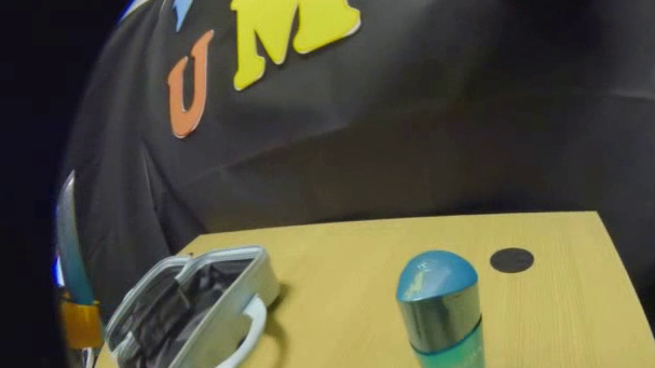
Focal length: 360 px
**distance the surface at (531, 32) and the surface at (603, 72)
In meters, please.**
0.135 m

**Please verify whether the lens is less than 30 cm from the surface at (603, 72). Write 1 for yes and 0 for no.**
0

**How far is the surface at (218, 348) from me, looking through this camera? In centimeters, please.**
34.6 cm

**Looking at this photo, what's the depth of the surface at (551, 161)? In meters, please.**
0.510 m

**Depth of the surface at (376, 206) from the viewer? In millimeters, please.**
704 mm

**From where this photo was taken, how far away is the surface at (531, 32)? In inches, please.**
17.9 in

